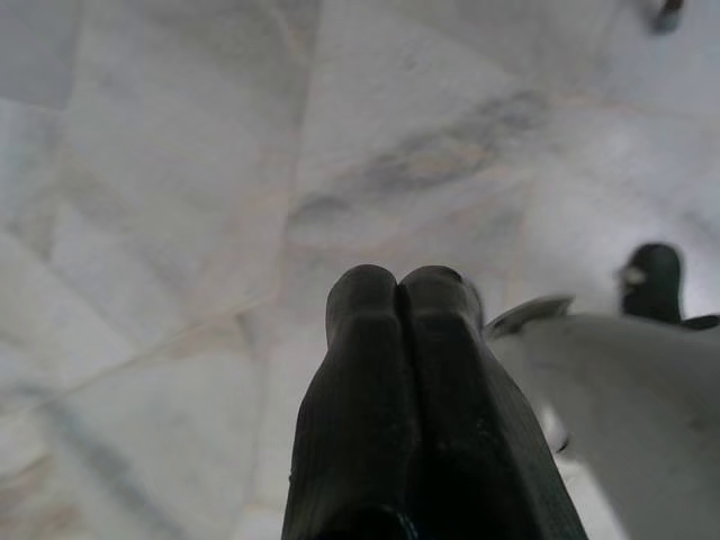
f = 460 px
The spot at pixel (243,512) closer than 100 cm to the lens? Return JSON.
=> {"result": true}
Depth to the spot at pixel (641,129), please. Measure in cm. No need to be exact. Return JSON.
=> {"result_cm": 58}
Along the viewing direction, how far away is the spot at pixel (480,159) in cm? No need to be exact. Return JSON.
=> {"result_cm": 60}
